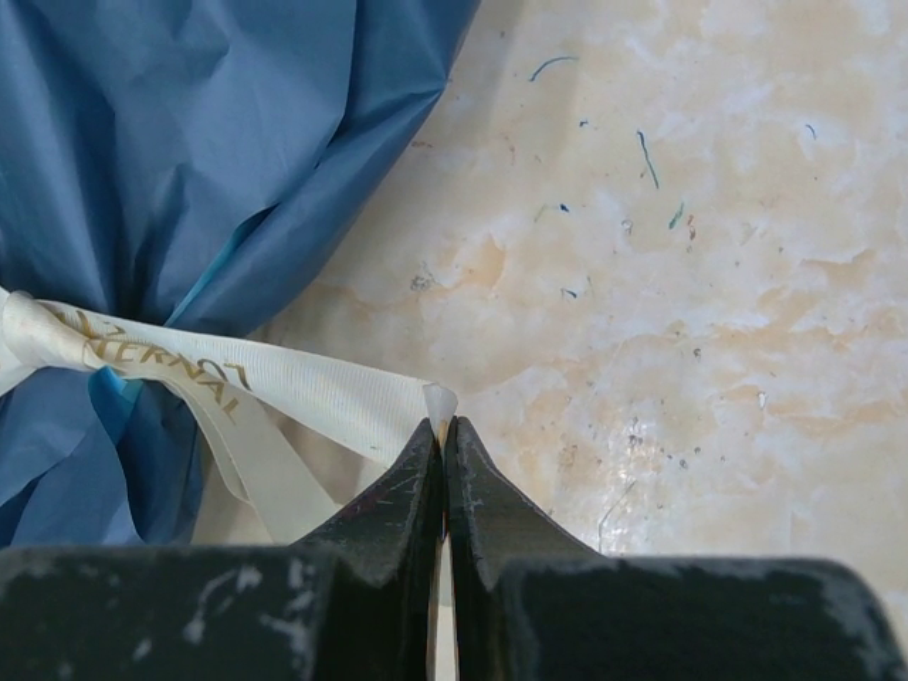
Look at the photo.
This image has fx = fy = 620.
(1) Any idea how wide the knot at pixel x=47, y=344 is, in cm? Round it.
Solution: 3 cm, roughly.
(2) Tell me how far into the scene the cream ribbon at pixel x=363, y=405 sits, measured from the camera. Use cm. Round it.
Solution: Approximately 17 cm.
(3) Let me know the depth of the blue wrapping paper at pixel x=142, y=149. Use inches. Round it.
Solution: Estimated at 8 in.
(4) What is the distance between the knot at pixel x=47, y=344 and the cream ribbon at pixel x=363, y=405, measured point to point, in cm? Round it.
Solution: The distance is about 9 cm.
